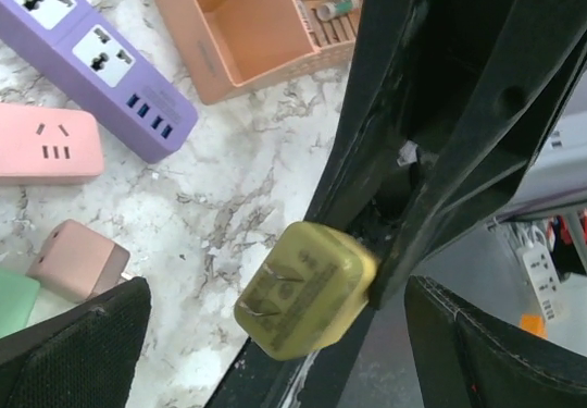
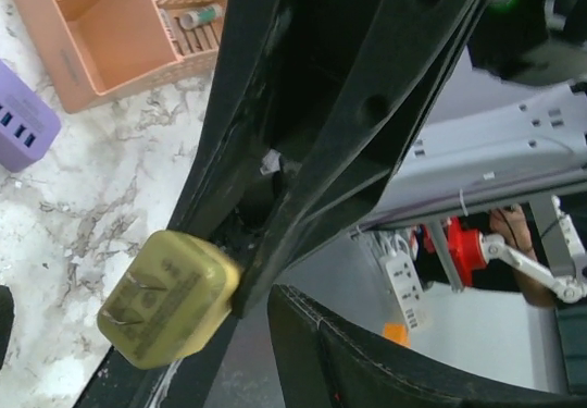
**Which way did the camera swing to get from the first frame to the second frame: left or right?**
right

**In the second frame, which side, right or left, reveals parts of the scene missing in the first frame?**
right

